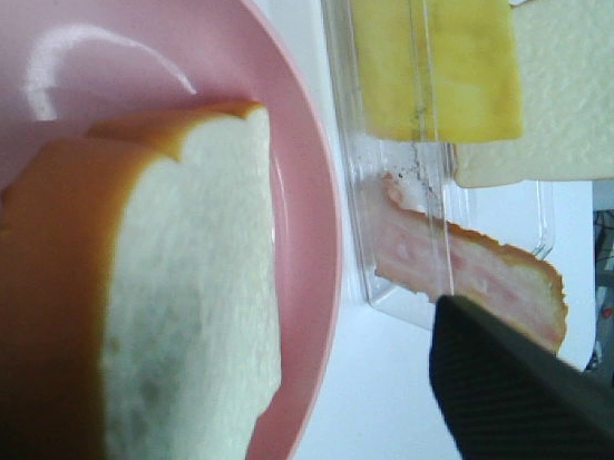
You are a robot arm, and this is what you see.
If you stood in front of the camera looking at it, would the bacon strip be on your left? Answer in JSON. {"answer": "yes"}
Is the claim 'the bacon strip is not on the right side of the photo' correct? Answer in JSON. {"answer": "no"}
